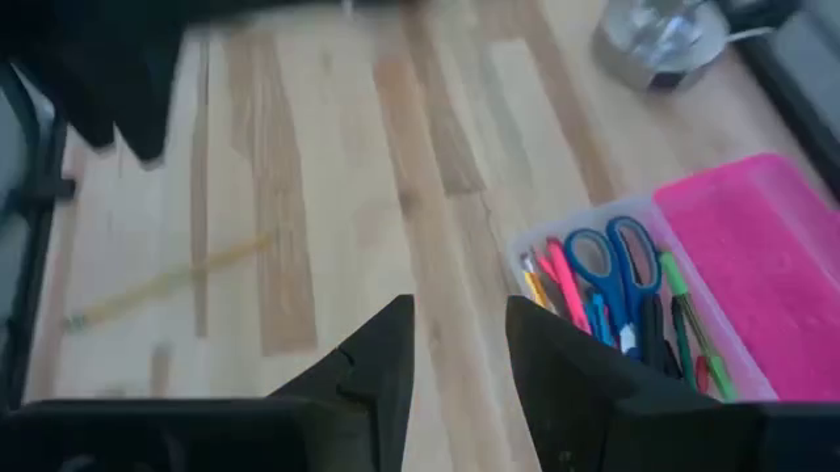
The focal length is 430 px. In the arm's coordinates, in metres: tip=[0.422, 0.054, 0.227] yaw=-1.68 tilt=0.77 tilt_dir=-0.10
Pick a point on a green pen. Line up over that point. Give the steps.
Green pen: pixel (684, 300)
Spot straight below the gripper: (437, 389)
Gap right in the picture ≈ 0.195 m
Gap up in the picture ≈ 0.064 m
Picture right, in the arm's axes = (cos(yaw), sin(yaw)) = (cos(-1.68), sin(-1.68)) = (-0.109, -0.994)
Picture up, in the arm's axes = (-sin(yaw), cos(yaw)) = (0.994, -0.109)
Move = gap right * picture right + gap up * picture up = 0.195 * (-0.109, -0.994) + 0.064 * (0.994, -0.109) = (0.042, -0.201) m
Goal = tip + move = (0.422, 0.054) + (0.042, -0.201) = (0.464, -0.147) m
Distance to move = sqrt(0.042^2 + (-0.201)^2) = 0.205 m
Lined up already (within 0.02 m)? 0.205 >= 0.02, so no
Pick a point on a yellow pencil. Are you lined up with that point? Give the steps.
Yellow pencil: pixel (106, 310)
Spot straight below the gripper: (437, 389)
Gap right in the picture ≈ -0.281 m
Gap up in the picture ≈ 0.064 m
Picture right, in the arm's axes = (cos(yaw), sin(yaw)) = (cos(-1.68), sin(-1.68)) = (-0.109, -0.994)
Picture up, in the arm's axes = (-sin(yaw), cos(yaw)) = (0.994, -0.109)
Move = gap right * picture right + gap up * picture up = -0.281 * (-0.109, -0.994) + 0.064 * (0.994, -0.109) = (0.094, 0.272) m
Goal = tip + move = (0.422, 0.054) + (0.094, 0.272) = (0.516, 0.326) m
Distance to move = sqrt(0.094^2 + 0.272^2) = 0.288 m
Lined up (within 0.02 m)? 0.288 >= 0.02, so no
